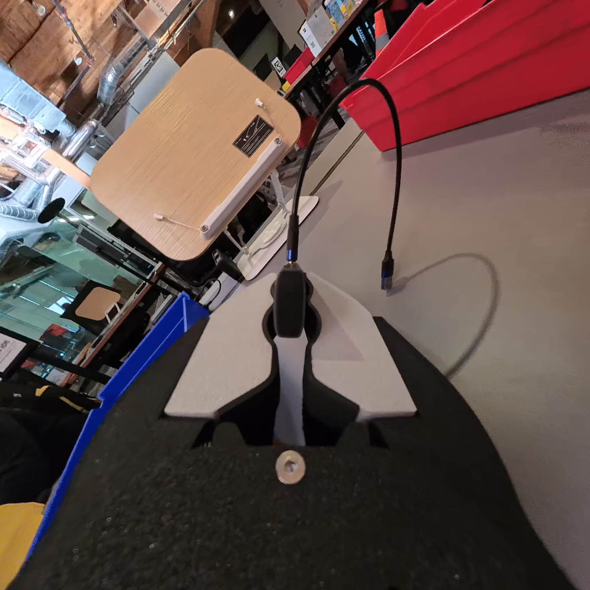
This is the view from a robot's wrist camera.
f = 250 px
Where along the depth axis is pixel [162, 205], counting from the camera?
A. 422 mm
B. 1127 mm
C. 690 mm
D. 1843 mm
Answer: A. 422 mm
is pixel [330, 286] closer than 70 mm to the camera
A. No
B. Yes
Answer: A. No
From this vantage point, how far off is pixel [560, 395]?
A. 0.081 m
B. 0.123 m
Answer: B. 0.123 m
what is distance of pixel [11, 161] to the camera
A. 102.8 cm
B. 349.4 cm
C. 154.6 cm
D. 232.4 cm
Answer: B. 349.4 cm
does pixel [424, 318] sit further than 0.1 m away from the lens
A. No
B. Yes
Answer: B. Yes
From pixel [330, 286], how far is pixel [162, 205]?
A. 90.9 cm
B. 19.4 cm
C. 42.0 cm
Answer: C. 42.0 cm
